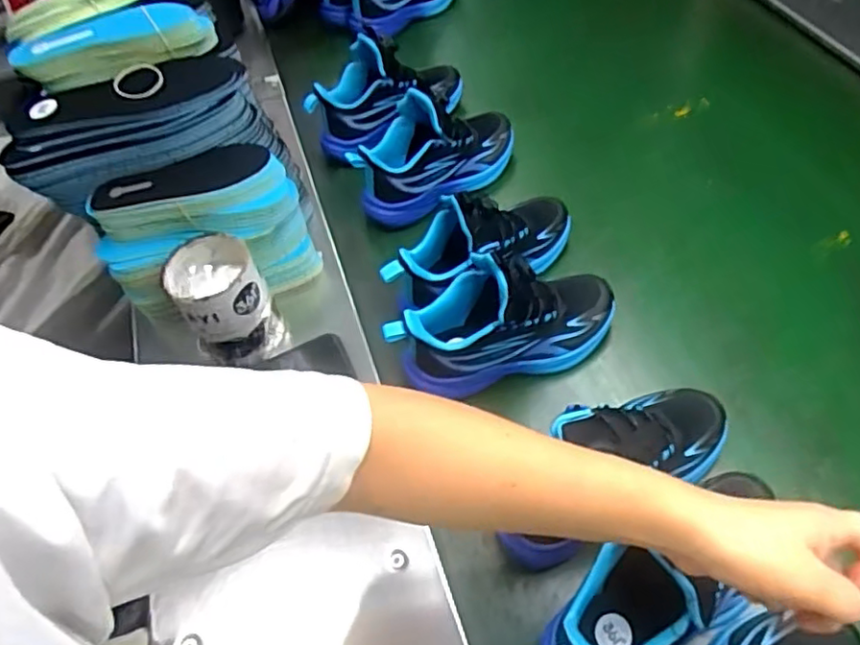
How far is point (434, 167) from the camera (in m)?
0.728
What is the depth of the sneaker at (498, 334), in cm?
61.4
